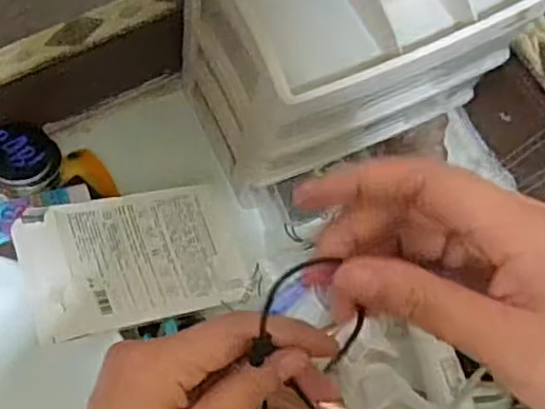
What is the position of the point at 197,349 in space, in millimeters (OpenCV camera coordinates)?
(-33, 61, 274)

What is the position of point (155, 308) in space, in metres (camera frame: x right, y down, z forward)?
(-0.107, 0.093, 0.571)

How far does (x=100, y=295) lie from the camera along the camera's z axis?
551mm

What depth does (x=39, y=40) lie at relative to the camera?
53.9 centimetres

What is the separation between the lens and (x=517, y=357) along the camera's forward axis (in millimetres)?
244

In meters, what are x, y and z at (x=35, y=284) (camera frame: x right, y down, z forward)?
(-0.215, 0.072, 0.556)

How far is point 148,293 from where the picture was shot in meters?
0.576

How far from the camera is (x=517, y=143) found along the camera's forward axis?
2.332ft

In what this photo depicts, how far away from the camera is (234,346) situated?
0.282 m

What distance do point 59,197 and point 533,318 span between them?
1.590ft

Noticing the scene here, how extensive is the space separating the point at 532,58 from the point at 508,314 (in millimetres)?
445

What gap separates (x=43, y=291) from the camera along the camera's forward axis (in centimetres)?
55.8

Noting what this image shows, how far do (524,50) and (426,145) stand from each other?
0.382ft

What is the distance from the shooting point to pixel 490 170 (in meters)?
0.749

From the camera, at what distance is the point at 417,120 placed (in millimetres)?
680
